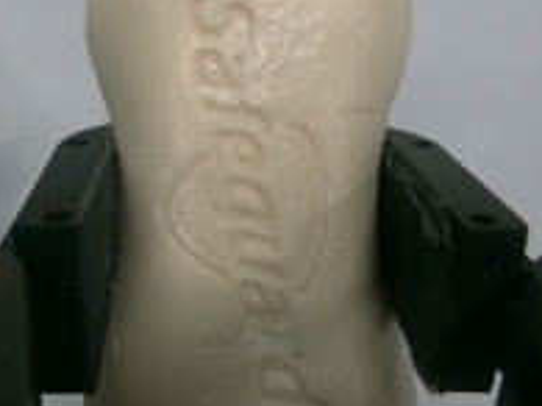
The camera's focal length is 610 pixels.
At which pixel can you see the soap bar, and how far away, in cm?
<248, 204>, 8cm
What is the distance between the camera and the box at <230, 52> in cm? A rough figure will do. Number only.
Box not visible.
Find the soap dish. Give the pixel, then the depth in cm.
No soap dish in this image.
